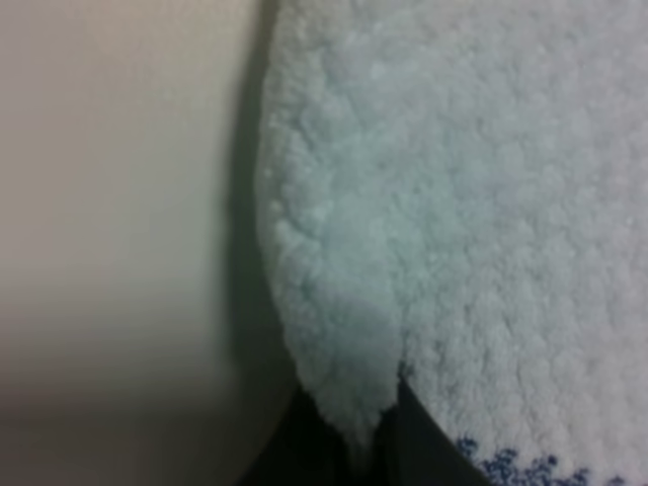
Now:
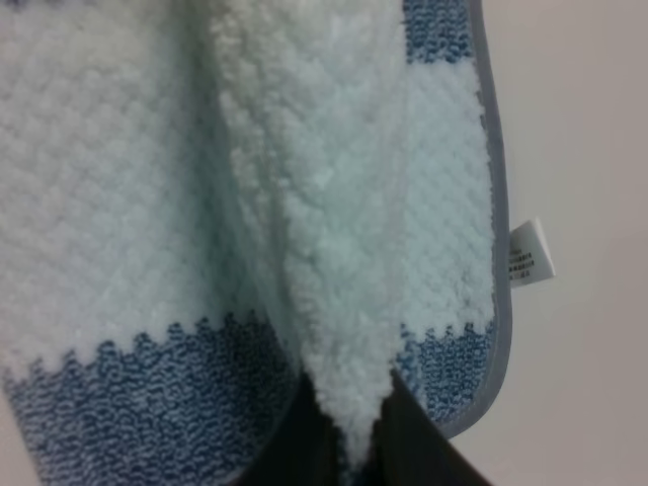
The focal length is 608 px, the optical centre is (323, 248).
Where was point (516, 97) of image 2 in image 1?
out of view
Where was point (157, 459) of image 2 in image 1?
out of view
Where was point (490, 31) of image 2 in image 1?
out of view
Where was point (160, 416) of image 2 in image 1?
out of view
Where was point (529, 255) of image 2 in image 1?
out of view
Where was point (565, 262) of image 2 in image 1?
out of view
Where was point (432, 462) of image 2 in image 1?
on the gripper
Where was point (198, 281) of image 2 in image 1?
out of view
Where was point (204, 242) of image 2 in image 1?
out of view
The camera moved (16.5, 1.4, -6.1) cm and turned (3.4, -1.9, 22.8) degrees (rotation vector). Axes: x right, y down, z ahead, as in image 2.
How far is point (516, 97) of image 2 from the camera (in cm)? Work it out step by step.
Same point in image 1: out of view, so can't triangulate
Depth by eye ≈ 21.7 cm
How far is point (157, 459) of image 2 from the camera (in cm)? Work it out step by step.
Same point in image 1: out of view, so can't triangulate
Depth by eye ≈ 16.3 cm
